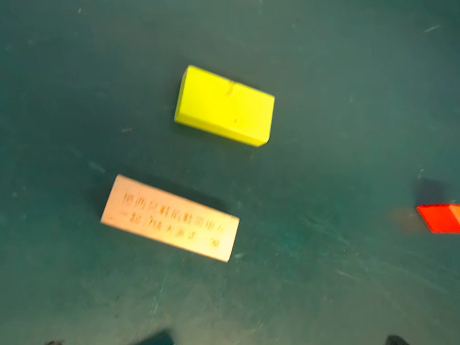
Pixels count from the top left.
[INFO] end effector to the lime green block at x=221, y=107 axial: 115 mm
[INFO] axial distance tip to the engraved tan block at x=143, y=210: 76 mm
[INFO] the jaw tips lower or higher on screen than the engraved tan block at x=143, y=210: lower
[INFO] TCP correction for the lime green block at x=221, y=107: left by 3 mm, up by 26 mm
